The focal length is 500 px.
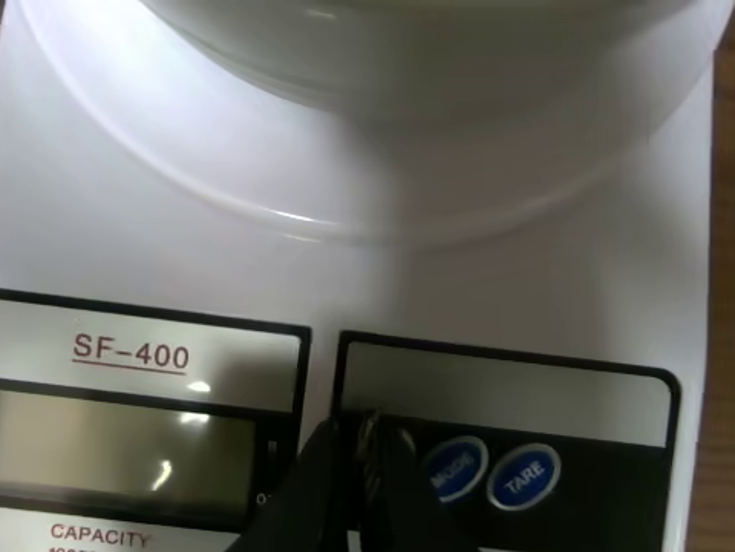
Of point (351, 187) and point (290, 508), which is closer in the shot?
point (290, 508)

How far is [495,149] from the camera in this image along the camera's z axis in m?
0.092

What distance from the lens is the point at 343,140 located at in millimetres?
90

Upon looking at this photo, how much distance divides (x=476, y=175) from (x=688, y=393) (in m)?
0.060

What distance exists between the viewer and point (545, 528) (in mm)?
97

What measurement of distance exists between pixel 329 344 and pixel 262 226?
0.087ft

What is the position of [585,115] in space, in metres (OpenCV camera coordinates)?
(0.040, -0.030, 0.093)

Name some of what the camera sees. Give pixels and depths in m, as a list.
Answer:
- grey screen (124,446): 0.094 m

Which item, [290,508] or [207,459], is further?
[207,459]

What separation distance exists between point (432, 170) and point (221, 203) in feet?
0.131

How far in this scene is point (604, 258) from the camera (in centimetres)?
10.1

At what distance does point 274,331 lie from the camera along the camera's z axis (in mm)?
96

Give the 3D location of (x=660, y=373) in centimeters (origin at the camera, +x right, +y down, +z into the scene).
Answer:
(5.8, 1.9, 9.9)

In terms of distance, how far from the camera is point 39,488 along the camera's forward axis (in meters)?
0.093

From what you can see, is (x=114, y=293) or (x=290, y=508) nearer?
(x=290, y=508)

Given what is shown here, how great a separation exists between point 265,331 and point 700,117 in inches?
3.97

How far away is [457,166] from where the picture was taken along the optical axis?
92 mm

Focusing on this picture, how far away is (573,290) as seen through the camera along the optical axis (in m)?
0.100
